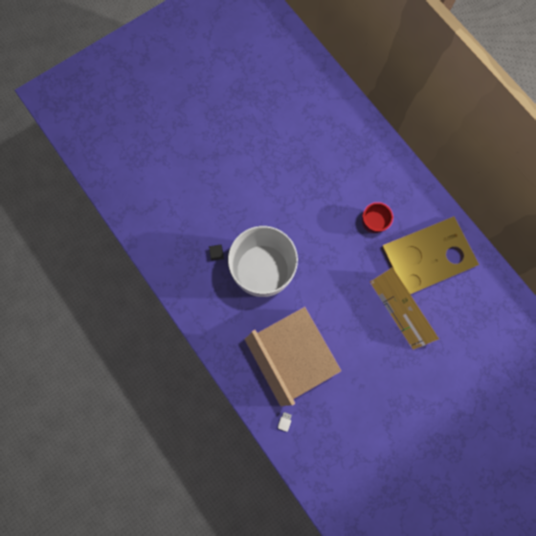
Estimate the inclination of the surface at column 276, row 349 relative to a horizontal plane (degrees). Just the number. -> 0
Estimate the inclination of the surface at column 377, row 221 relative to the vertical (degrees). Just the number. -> 89
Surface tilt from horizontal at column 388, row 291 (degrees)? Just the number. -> 60
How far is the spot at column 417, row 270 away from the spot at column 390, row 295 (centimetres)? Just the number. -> 7.2
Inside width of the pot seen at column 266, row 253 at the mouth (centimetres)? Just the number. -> 11.1
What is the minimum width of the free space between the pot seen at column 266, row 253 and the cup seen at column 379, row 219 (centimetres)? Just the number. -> 14.7
